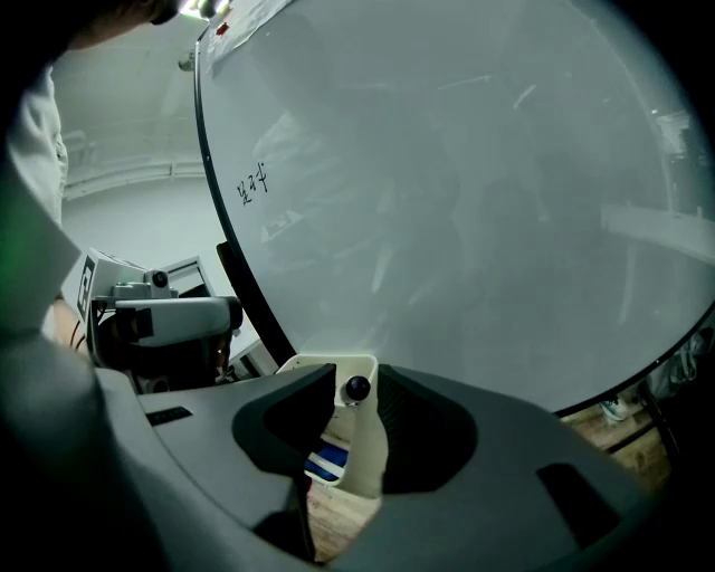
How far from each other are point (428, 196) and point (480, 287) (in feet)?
0.209

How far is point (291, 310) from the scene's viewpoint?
0.167 meters

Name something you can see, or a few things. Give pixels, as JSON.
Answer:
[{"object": "holder", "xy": [346, 446]}]

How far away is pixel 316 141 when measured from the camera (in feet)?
0.312

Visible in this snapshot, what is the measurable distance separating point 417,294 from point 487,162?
89 millimetres

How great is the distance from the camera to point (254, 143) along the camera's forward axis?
4.44 inches

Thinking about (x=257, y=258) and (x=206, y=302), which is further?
(x=257, y=258)

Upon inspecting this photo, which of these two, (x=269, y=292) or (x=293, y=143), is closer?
(x=293, y=143)

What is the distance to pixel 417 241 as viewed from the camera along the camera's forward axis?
97mm

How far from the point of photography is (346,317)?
0.462 ft

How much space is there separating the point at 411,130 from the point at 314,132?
0.067 metres

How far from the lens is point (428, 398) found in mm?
57

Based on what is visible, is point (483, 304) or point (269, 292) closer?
point (483, 304)

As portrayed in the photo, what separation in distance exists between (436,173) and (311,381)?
0.128 metres

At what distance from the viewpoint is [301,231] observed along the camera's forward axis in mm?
127

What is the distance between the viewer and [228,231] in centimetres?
16.6

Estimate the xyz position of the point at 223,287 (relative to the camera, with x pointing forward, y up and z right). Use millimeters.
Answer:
(1723, -57, -1599)

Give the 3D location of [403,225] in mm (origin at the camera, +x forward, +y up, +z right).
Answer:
(96, 35, 28)
